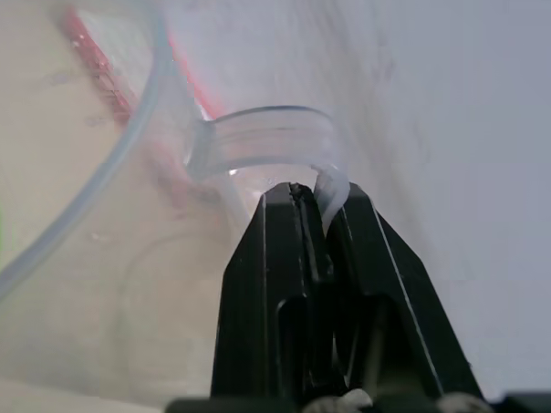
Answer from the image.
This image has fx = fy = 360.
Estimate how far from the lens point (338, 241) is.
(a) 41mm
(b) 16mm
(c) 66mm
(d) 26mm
(c) 66mm

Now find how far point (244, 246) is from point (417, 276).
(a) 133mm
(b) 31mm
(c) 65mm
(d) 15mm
(b) 31mm

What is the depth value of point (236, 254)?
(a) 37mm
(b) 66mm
(b) 66mm

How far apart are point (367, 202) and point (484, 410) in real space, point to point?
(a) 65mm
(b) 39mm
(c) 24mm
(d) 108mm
(b) 39mm

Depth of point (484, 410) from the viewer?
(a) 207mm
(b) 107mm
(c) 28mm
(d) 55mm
(d) 55mm

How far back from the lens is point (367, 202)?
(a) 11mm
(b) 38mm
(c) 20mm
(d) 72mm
(d) 72mm

